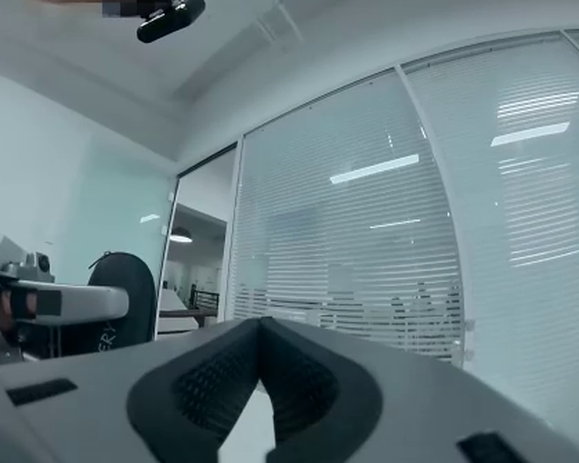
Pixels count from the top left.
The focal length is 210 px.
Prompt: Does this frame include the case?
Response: Yes

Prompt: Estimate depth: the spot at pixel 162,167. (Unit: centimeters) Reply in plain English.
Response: It's 178 centimeters away.

